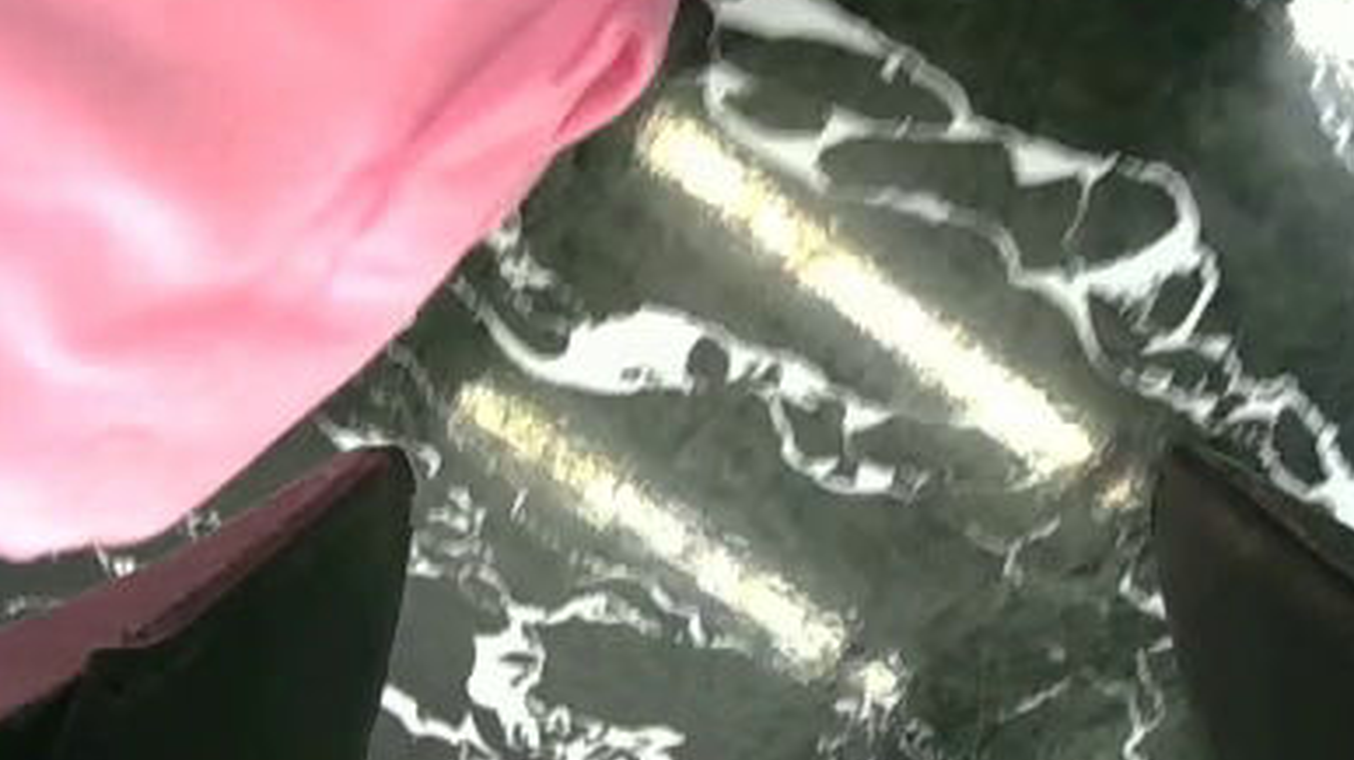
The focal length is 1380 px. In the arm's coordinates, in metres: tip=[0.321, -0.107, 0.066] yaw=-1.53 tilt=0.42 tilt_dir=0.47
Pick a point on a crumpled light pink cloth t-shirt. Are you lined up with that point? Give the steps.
Crumpled light pink cloth t-shirt: pixel (85, 40)
Going straight down, the gripper lands at: (854, 249)
Gap right in the image ≈ -0.085 m
Gap up in the image ≈ 0.040 m
Image right, in the arm's axes = (cos(yaw), sin(yaw)) = (cos(-1.53), sin(-1.53)) = (0.041, -0.999)
Image up, in the arm's axes = (-sin(yaw), cos(yaw)) = (0.999, 0.041)
Move = gap right × image right + gap up × image up = -0.085 × (0.041, -0.999) + 0.040 × (0.999, 0.041) = (0.036, 0.087) m
Target = tip + move = (0.321, -0.107) + (0.036, 0.087) = (0.357, -0.020) m
Length of the move = √(0.036² + 0.087²) = 0.094 m
Lined up (within 0.02 m)? 0.094 ≥ 0.02, so no
